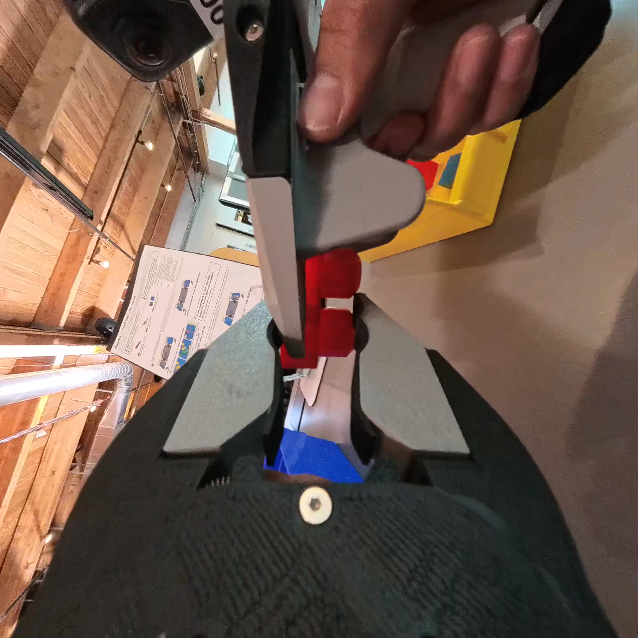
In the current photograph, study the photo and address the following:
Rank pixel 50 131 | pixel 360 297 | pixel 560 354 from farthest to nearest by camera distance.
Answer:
pixel 50 131, pixel 560 354, pixel 360 297

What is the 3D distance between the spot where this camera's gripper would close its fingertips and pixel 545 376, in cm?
14.7

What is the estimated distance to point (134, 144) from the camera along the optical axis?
4.483 meters

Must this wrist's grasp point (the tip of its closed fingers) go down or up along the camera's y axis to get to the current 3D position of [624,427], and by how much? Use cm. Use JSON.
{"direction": "down", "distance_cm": 6.5}

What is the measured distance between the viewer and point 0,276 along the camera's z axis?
2785mm

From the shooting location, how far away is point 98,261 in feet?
13.485

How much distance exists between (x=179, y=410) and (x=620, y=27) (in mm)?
331

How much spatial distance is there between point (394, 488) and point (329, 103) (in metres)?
0.106

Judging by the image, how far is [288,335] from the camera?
104 millimetres

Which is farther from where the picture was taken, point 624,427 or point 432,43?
point 624,427

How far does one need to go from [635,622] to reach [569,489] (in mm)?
46

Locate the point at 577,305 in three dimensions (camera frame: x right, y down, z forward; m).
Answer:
(0.151, -0.008, 0.156)

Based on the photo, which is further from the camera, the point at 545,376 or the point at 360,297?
the point at 545,376

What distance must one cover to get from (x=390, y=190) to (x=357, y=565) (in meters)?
0.099

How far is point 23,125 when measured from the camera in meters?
2.503

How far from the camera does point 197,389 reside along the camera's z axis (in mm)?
79

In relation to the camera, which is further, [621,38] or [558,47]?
[621,38]

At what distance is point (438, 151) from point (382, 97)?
0.036 meters

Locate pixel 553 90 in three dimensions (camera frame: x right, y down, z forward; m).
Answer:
(0.094, -0.091, 0.107)

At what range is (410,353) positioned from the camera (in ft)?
0.302

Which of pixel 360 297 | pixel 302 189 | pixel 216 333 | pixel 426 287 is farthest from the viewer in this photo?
pixel 216 333

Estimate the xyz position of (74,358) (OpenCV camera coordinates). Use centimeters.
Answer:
(-339.4, 55.1, 371.7)

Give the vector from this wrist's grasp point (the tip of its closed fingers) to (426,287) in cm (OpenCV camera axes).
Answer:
(12.0, -2.1, 14.6)

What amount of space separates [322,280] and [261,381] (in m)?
0.061

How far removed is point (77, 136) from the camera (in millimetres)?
3314

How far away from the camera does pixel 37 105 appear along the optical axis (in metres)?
2.556

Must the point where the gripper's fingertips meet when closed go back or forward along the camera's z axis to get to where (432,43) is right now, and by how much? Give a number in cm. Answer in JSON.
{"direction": "back", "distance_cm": 5.1}
